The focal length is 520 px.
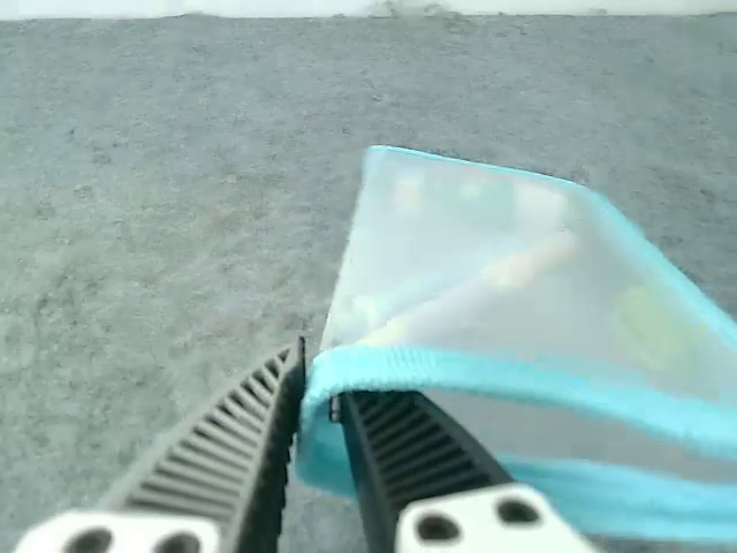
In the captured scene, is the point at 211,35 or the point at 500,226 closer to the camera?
the point at 500,226

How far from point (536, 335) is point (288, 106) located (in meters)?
0.20

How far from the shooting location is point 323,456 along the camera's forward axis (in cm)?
11.9

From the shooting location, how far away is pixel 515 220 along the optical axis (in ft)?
0.83

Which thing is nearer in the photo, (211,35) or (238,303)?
(238,303)

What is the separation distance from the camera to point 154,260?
0.827 feet

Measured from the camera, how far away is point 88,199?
0.27 meters

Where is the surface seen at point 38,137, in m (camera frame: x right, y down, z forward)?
(-0.188, -0.082, 0.298)

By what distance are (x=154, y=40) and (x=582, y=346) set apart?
32.0 cm

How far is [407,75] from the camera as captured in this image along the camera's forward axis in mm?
323

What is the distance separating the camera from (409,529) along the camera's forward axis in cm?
7.0

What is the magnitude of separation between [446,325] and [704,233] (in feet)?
0.49

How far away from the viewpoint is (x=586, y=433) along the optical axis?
19.0cm

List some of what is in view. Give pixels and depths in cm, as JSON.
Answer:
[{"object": "stationery", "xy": [484, 282], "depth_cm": 22.5}]

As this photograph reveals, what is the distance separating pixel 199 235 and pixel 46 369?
0.291 ft

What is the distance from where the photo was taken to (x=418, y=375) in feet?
0.36

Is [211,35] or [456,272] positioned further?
[211,35]

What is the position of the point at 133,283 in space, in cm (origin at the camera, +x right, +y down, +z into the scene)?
(-11.1, 0.2, 24.6)
